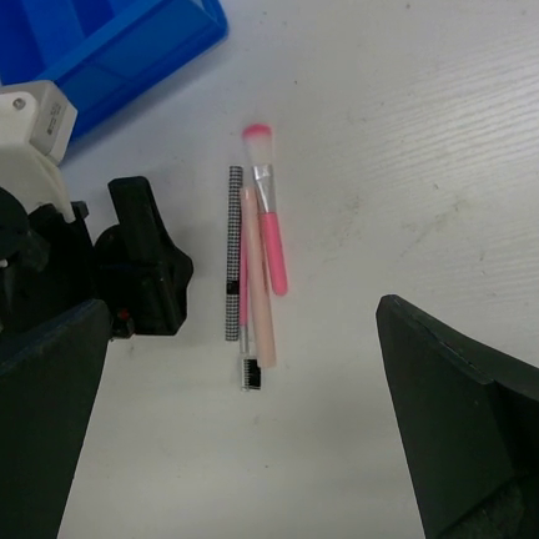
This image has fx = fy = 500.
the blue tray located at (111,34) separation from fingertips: 23.8 centimeters
